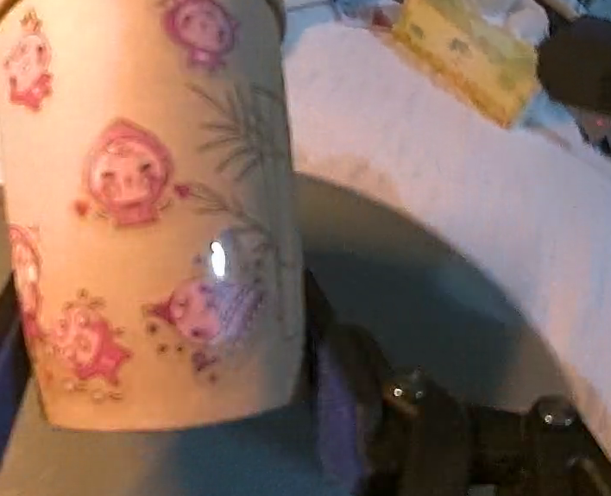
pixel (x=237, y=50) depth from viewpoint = 88 mm
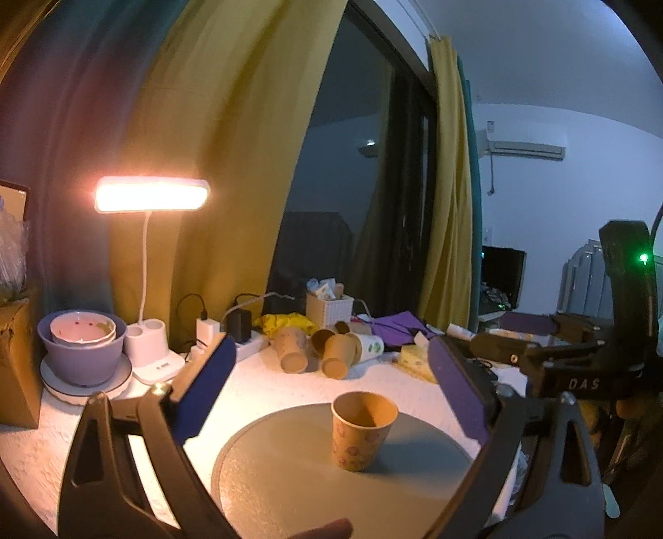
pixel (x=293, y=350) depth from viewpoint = 458 mm
